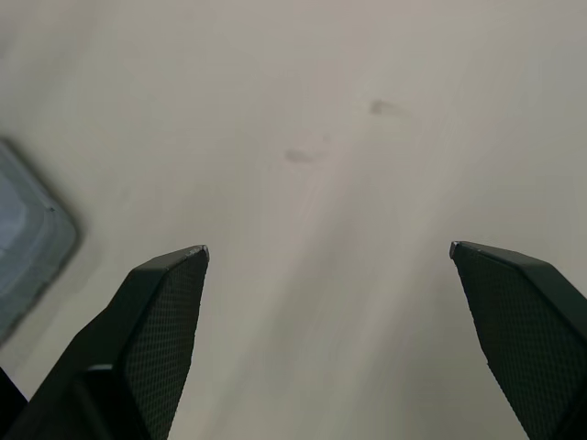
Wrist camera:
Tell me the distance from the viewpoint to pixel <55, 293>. 0.216 metres
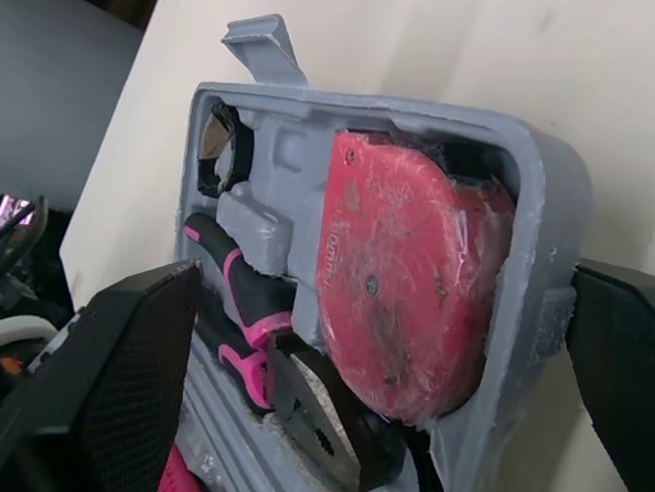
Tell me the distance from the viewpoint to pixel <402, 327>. 0.099 metres
